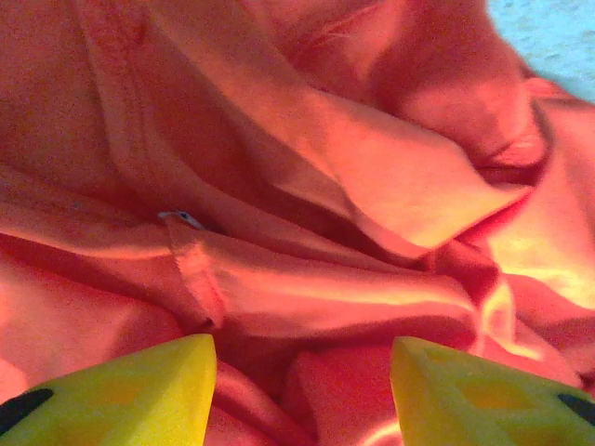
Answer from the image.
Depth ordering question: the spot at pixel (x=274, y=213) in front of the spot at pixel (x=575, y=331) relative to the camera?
Yes

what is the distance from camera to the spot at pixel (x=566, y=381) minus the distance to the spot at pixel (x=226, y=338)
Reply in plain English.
Around 0.043 m deeper.

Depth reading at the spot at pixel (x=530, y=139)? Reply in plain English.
0.136 m, roughly.

